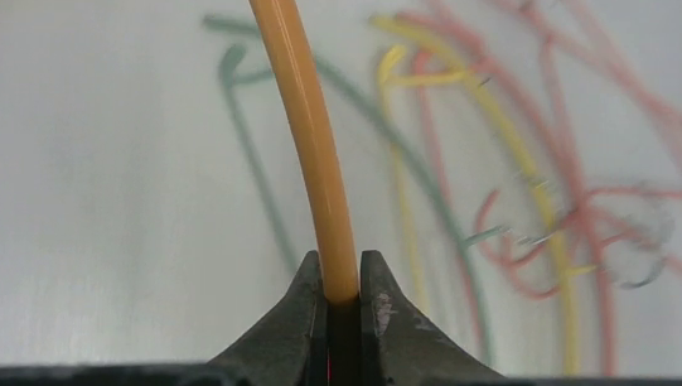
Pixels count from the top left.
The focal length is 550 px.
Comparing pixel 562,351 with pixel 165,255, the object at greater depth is pixel 562,351.
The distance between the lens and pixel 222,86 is 37.5 cm.
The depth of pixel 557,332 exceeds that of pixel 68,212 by 7.1 cm.
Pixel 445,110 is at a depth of 41.6 cm.
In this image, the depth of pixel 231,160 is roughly 36.7 cm.
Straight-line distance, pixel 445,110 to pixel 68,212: 27.0 cm.
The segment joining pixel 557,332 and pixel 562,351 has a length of 1.4 cm.
